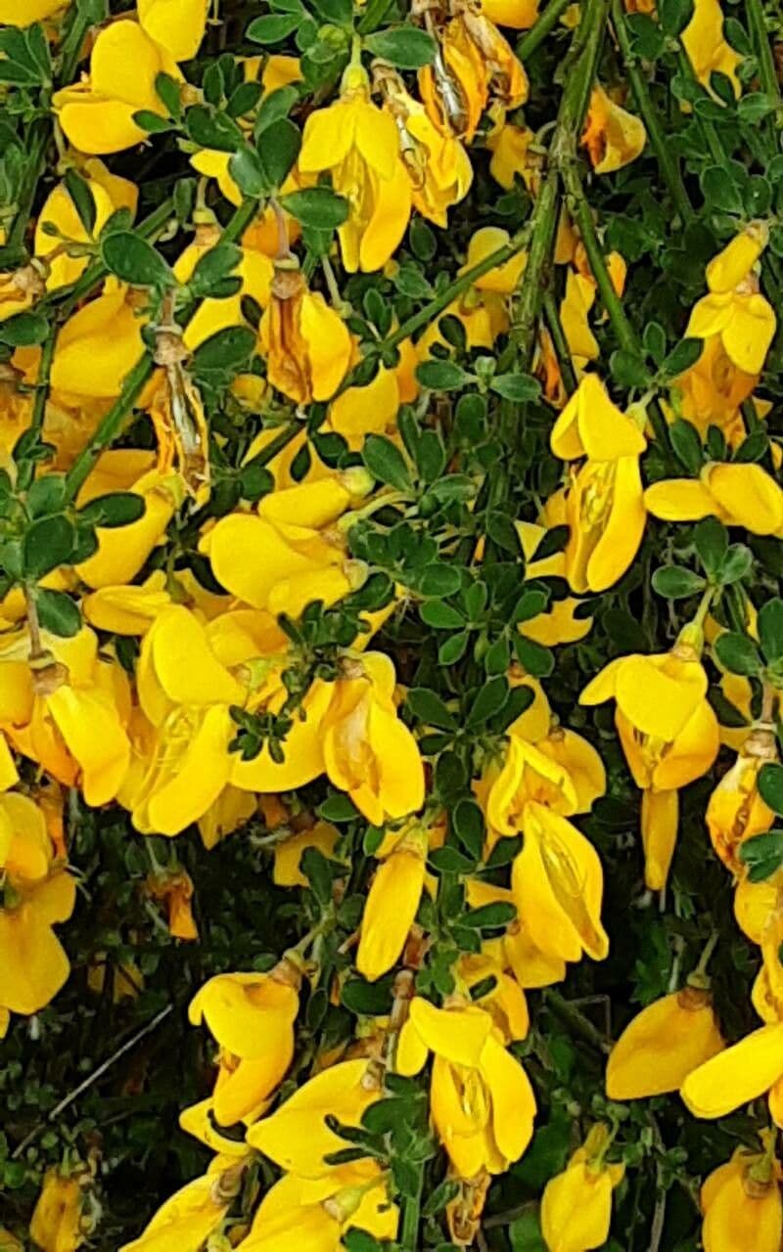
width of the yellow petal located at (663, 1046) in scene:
9 mm
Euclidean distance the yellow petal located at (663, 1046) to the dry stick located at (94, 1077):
107 mm
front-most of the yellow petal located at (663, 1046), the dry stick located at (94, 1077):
the yellow petal
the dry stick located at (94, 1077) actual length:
32 mm
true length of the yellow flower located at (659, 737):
25 mm
